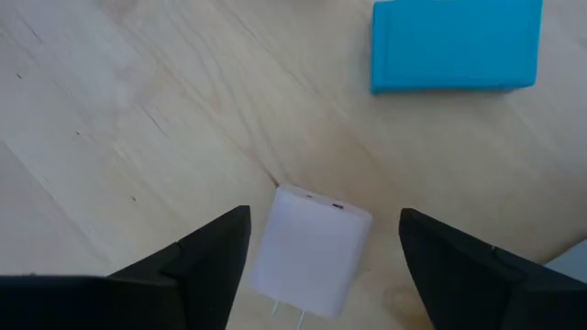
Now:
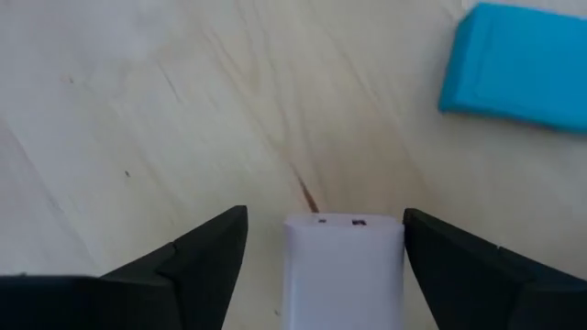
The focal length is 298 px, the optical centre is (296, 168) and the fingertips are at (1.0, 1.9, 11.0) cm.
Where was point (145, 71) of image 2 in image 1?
[131, 114]
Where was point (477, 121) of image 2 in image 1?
[406, 96]
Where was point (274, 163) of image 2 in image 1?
[246, 166]
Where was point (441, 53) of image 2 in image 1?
[362, 45]
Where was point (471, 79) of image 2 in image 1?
[384, 64]
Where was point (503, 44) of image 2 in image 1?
[403, 30]
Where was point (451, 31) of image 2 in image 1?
[367, 26]
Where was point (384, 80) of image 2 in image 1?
[320, 78]
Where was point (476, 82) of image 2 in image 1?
[392, 67]
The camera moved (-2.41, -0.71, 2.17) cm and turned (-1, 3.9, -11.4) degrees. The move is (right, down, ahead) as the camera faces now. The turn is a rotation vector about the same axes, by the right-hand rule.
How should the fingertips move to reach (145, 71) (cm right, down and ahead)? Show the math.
In image 1: (131, 114)
Lens distortion: small
With the camera's turn undone = (131, 114) rotated by (1, -3.9, 11.4) degrees = (118, 71)
Disparity in x = 118 - 145 = -27 px
Pixels from centre = 118 - 296 = -178 px
Depth = (focal length × move right - pixels from centre × move ahead) / disparity = (298 × (-2.41) - (-178) × 2.17) / (-27) = (-718.18 - (-386.26)) / (-27) = -331.92 / (-27) = 12.3 cm
Right of the camera = (x - centre x) × depth / focal length = (145 - 296) × 12.3 / 298 = -6.2 cm
Down from the camera = (y - centre y) × depth / focal length = (71 - 168) × 12.3 / 298 = -4.0 cm
Offset = (right, down, depth) - fingertips = (-6.2, -4.0, 12.3) - (1.0, 1.9, 11.0) = (-7.2, -5.9, 1.3) cm
Is that point where the fingertips would close? no
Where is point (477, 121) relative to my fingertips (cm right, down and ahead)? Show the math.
In image 1: (406, 96)
Lens distortion: small
With the camera's turn undone = (406, 96) rotated by (1, -3.9, 11.4) degrees = (396, 113)
Disparity in x = 396 - 477 = -81 px
Pixels from centre = 396 - 296 = 100 px
Depth = (focal length × move right - pixels from centre × move ahead) / disparity = (298 × (-2.41) - 100 × 2.17) / (-81) = (-718.18 - 217) / (-81) = -935.18 / (-81) = 11.5 cm
Right of the camera = (x - centre x) × depth / focal length = (477 - 296) × 11.5 / 298 = 7.0 cm
Down from the camera = (y - centre y) × depth / focal length = (121 - 168) × 11.5 / 298 = -1.8 cm
Offset = (right, down, depth) - fingertips = (7.0, -1.8, 11.5) - (1.0, 1.9, 11.0) = (6.0, -3.7, 0.5) cm
Is that point where the fingertips would close? no
